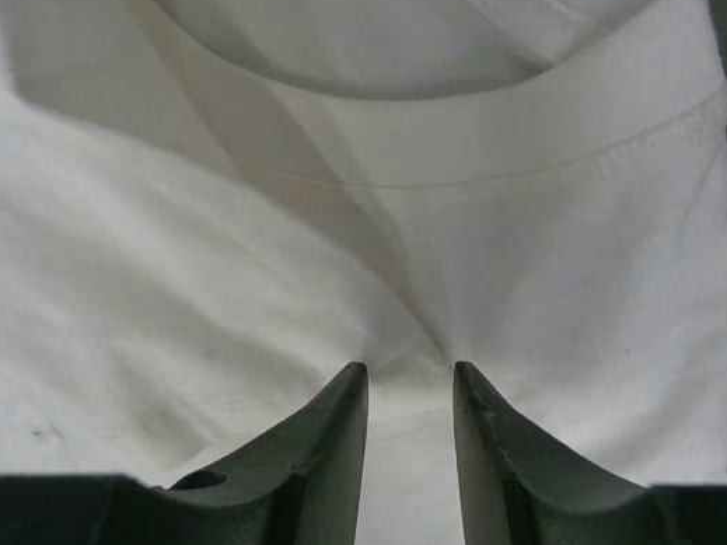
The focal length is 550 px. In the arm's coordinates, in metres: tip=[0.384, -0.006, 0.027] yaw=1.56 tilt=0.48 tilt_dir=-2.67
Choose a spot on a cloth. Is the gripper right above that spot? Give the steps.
Cloth: at (206, 233)
Spot straight below the gripper: (416, 356)
Gap right in the image ~ -0.059 m
Gap up in the image ~ 0.033 m
Image right, in the arm's axes = (cos(yaw), sin(yaw)) = (cos(1.56), sin(1.56)) = (0.011, 1.000)
Image up, in the arm's axes = (-sin(yaw), cos(yaw)) = (-1.000, 0.011)
Move = gap right * image right + gap up * image up = -0.059 * (0.011, 1.000) + 0.033 * (-1.000, 0.011) = (-0.034, -0.059) m
Goal = tip + move = (0.384, -0.006) + (-0.034, -0.059) = (0.350, -0.065) m
Length of the move = sqrt((-0.034)**2 + (-0.059)**2) = 0.068 m
Lined up (within 0.02 m)? 0.068 >= 0.02, so no
